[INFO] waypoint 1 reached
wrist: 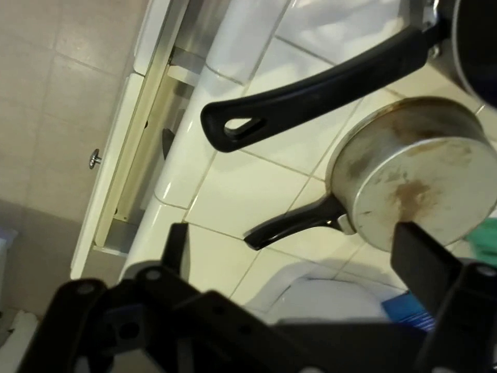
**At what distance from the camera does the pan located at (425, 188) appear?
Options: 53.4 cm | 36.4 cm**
36.4 cm

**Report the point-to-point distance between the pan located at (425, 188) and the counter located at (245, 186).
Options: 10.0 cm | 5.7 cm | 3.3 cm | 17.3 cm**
17.3 cm

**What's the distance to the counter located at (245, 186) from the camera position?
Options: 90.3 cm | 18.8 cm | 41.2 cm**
41.2 cm

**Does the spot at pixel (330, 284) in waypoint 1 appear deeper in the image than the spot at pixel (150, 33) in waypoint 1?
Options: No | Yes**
Yes

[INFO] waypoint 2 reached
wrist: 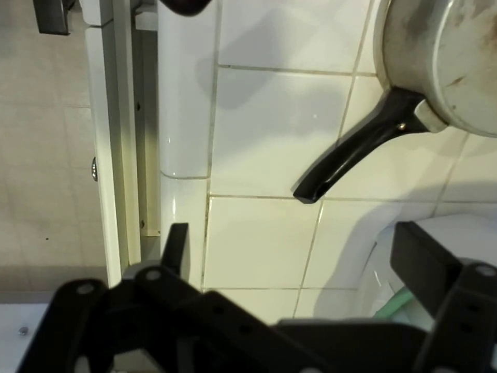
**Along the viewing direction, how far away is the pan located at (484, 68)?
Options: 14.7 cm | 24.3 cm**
24.3 cm

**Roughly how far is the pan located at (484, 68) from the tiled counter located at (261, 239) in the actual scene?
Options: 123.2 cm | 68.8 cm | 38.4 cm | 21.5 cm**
21.5 cm

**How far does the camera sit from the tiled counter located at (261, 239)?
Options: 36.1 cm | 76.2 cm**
36.1 cm

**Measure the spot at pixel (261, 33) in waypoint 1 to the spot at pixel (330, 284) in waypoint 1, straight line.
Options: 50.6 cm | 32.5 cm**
32.5 cm

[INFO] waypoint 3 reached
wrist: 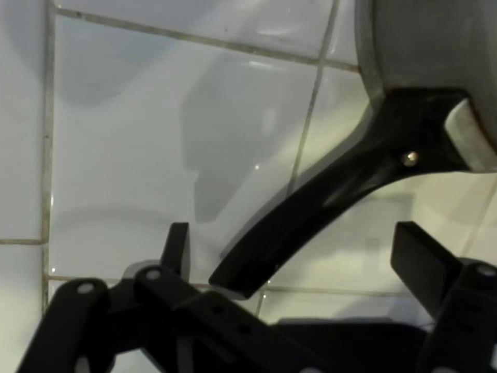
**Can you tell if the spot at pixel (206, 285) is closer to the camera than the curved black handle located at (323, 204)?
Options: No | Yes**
No

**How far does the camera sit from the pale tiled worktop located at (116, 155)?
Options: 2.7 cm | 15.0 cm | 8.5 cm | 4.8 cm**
15.0 cm

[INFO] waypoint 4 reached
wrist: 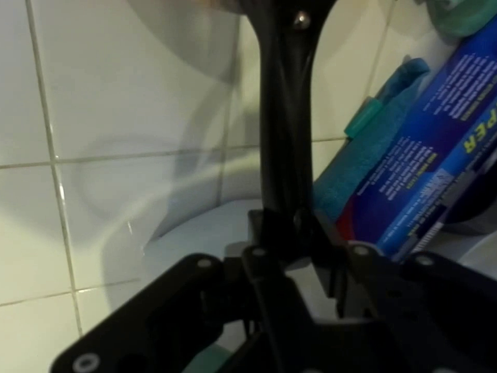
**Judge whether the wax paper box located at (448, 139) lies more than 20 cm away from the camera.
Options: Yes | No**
Yes

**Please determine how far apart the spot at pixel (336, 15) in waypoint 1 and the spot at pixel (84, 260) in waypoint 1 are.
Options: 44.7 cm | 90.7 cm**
44.7 cm

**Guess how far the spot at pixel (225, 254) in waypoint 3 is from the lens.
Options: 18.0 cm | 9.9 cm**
18.0 cm

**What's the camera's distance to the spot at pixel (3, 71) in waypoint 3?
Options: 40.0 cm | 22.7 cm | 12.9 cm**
12.9 cm

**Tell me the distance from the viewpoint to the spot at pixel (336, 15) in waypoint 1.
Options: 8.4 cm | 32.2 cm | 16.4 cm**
32.2 cm

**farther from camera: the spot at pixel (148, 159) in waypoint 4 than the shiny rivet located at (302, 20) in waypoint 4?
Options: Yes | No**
Yes

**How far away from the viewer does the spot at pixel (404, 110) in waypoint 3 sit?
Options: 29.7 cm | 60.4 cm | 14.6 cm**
14.6 cm

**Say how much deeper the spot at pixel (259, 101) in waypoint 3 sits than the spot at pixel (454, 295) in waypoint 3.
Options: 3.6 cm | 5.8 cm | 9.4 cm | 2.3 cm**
5.8 cm

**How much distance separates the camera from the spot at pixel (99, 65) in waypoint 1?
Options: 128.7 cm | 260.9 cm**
128.7 cm

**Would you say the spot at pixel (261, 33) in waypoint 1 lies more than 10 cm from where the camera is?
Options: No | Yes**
Yes

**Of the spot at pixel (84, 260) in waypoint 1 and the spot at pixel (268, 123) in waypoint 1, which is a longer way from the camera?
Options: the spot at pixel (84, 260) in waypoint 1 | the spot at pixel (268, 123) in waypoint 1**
the spot at pixel (84, 260) in waypoint 1

